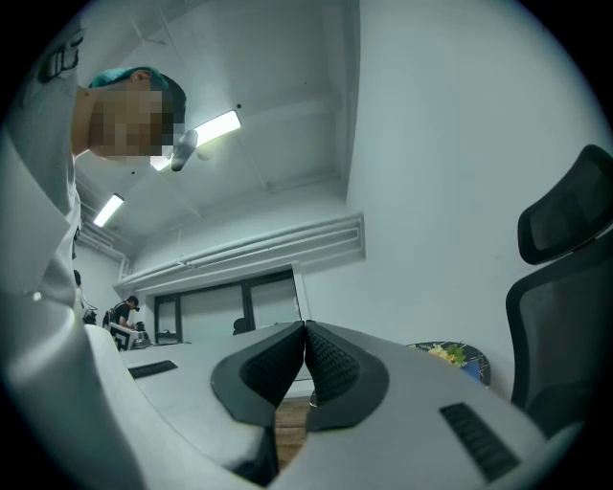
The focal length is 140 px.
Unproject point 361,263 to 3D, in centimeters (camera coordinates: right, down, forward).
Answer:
(76.2, 22.0, 197.7)

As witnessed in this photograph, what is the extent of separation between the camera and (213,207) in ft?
8.41

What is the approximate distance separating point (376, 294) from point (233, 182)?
2.91 m

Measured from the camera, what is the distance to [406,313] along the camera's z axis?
3.668 feet

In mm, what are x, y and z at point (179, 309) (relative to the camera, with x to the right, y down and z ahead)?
(-2630, 1265, 2276)

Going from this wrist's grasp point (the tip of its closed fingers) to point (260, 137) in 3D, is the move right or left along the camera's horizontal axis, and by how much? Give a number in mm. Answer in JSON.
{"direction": "left", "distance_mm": 681}

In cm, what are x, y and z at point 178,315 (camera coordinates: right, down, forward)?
(-263.0, 137.3, 222.2)

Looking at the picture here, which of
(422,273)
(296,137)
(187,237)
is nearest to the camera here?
(422,273)

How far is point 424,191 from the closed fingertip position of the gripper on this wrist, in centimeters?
96.5

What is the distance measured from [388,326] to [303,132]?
2953 mm

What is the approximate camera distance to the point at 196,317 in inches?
87.17

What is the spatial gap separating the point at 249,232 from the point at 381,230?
1901 millimetres

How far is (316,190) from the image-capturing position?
2.42m

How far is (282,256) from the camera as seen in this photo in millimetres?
2161

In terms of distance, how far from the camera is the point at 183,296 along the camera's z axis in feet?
7.84

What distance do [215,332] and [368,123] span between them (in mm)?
3500

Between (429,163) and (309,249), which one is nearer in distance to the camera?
(429,163)

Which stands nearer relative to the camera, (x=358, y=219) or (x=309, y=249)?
(x=358, y=219)

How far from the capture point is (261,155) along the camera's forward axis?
2.01 metres

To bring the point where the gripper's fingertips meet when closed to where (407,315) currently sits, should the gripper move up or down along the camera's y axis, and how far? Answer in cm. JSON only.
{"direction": "down", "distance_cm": 56.1}

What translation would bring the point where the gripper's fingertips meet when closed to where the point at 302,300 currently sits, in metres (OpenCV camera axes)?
(-0.066, 0.640, 1.765)

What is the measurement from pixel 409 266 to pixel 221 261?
93.90 inches

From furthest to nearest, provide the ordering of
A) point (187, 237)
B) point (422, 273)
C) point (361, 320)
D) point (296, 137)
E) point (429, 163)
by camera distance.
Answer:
point (187, 237)
point (296, 137)
point (361, 320)
point (422, 273)
point (429, 163)

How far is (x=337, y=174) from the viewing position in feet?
8.14

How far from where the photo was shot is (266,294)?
2257mm

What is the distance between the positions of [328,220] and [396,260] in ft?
2.81

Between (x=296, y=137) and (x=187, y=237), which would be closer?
(x=296, y=137)
